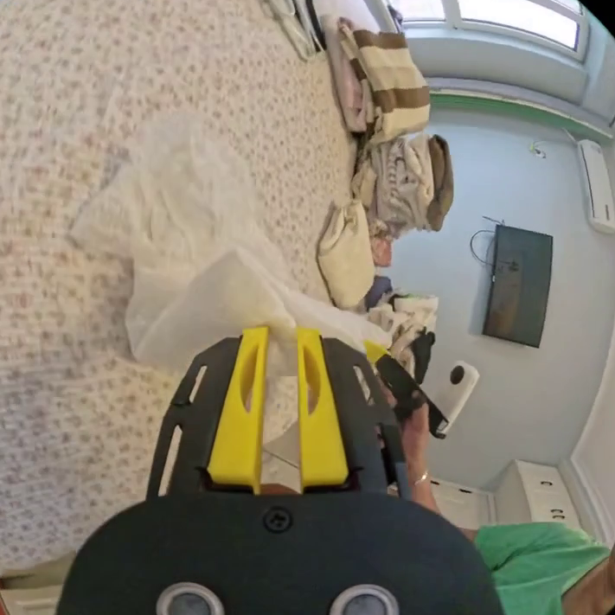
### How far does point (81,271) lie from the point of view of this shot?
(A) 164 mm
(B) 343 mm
(A) 164 mm

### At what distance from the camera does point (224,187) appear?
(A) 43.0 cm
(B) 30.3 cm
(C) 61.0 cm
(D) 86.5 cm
(B) 30.3 cm

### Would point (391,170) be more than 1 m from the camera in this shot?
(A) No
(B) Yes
(A) No

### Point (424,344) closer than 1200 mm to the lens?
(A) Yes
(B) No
(A) Yes

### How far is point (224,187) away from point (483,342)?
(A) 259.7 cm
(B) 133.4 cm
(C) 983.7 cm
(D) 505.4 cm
(A) 259.7 cm

